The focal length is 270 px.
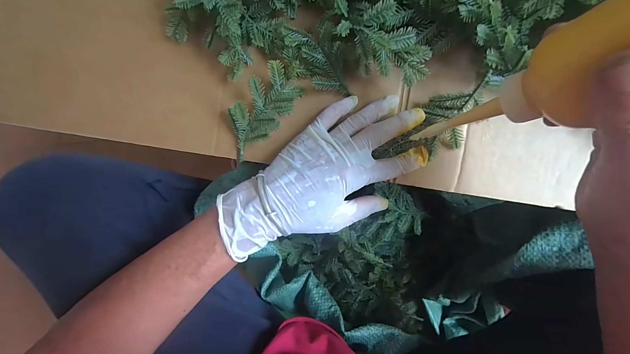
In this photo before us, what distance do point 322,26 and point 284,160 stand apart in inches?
4.98

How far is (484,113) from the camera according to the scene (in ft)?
0.625

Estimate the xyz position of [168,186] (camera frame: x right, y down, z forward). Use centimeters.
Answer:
(-17.8, 1.1, 32.8)

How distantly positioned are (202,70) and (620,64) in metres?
0.310

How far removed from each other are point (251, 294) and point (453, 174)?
29.6 centimetres

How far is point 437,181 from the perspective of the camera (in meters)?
0.270

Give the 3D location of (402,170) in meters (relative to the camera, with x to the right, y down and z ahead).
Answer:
(0.083, -0.006, 0.254)

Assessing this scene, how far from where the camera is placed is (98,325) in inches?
8.31

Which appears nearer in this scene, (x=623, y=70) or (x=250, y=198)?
(x=623, y=70)

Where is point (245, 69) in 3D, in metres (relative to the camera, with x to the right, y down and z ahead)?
(-0.072, -0.110, 0.276)

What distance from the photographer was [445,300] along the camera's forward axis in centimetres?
45.9

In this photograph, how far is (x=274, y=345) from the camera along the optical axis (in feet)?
1.021

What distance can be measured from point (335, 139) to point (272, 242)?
0.221 m

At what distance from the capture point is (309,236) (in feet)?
1.428

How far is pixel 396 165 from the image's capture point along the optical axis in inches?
9.90

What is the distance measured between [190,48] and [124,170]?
14.9 cm

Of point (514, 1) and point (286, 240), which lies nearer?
point (514, 1)

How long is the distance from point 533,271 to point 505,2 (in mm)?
300

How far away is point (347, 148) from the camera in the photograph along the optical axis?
24.0 cm

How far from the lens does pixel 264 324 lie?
1.111 feet

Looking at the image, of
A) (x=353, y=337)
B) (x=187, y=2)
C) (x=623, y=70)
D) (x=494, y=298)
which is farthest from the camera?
(x=494, y=298)

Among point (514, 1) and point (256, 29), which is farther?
point (256, 29)

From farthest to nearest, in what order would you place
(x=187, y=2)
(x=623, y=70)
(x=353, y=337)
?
(x=353, y=337)
(x=187, y=2)
(x=623, y=70)
